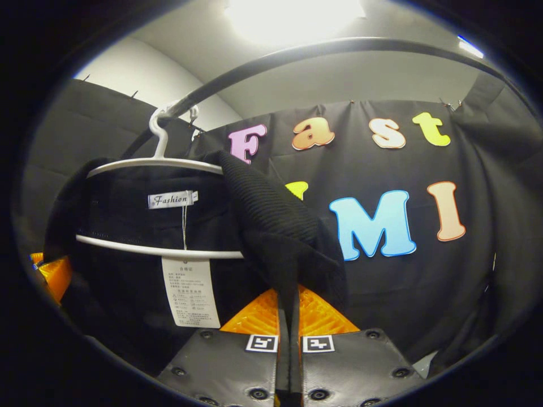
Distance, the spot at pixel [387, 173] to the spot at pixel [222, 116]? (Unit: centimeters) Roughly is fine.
213 centimeters
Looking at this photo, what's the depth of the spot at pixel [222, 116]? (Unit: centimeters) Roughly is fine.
205 centimeters
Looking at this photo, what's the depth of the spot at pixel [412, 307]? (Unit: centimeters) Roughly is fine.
46 centimeters
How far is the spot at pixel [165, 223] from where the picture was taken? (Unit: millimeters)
162 millimeters
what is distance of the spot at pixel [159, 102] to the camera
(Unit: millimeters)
1359 millimeters
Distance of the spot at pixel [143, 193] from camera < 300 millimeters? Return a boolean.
true
